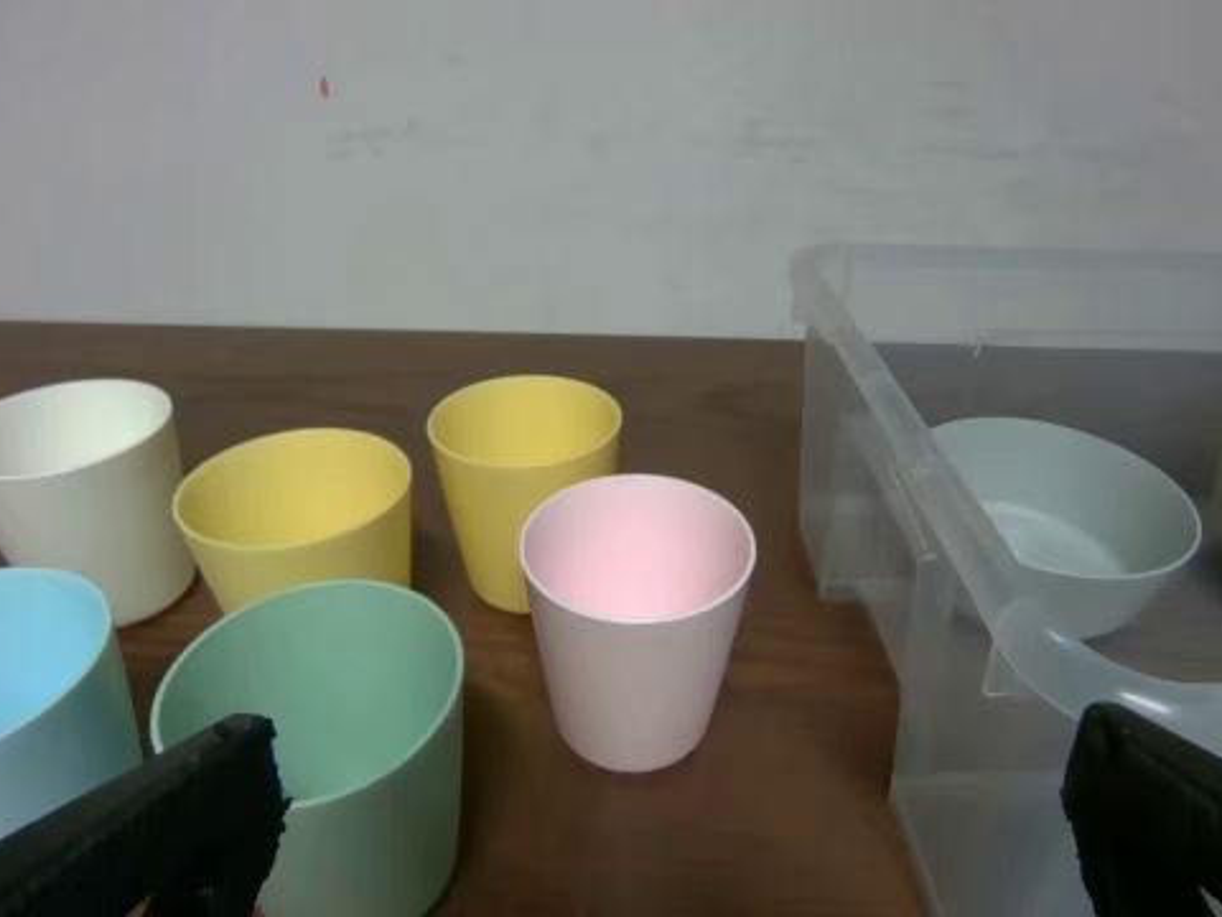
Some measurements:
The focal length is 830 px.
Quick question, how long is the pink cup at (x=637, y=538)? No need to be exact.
10 centimetres
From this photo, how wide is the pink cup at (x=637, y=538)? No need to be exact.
6 centimetres
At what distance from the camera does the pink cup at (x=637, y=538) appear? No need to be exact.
30 centimetres
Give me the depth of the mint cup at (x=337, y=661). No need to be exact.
25 centimetres
